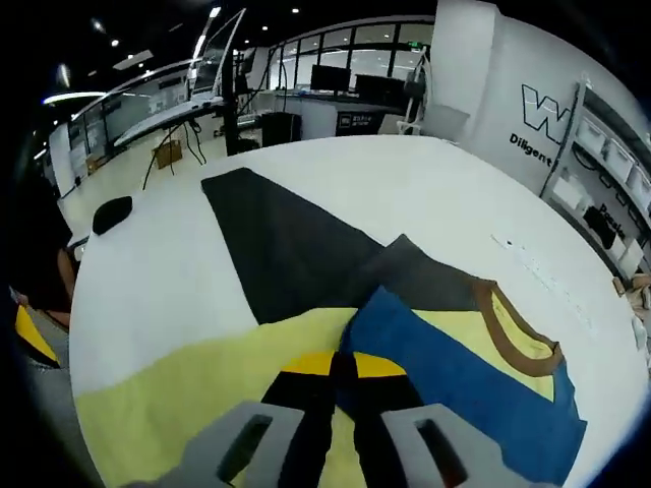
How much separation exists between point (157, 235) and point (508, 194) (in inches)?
28.88

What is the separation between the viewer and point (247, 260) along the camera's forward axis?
0.182 m

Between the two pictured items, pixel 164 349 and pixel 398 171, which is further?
pixel 398 171

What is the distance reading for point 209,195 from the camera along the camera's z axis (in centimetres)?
25.8

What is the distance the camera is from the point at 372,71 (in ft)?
8.670

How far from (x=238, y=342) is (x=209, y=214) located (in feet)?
0.594

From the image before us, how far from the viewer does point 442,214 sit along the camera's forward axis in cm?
28.2

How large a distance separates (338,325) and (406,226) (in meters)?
0.158

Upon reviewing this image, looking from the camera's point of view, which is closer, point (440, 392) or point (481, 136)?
point (440, 392)

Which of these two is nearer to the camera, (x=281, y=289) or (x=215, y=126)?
(x=281, y=289)

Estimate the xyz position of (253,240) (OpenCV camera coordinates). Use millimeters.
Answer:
(-82, -14, 201)

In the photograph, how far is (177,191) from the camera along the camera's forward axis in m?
0.272

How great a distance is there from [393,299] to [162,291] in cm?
20.3

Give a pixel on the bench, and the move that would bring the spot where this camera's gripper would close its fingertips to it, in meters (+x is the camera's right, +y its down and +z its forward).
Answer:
[153, 275], offset (-0.196, -0.035, 0.029)

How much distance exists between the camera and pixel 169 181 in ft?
0.980

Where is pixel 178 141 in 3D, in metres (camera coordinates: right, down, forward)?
(-2.629, -1.878, 2.469)

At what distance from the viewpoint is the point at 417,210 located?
278mm

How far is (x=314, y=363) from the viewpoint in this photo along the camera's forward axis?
91 millimetres
